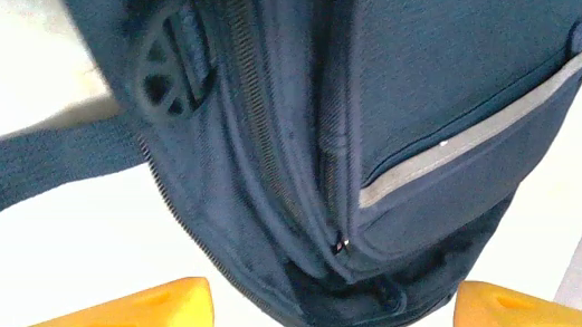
1. Are the gripper and the backpack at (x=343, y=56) aligned to within 0.02 meters? Answer yes or no.
No
2. What is the fingertip distance to the navy fabric at (x=22, y=165)? (in metres) Just the number.
0.129
3. What's the distance from my viewpoint to the backpack? (in metres) Just the number.
0.146
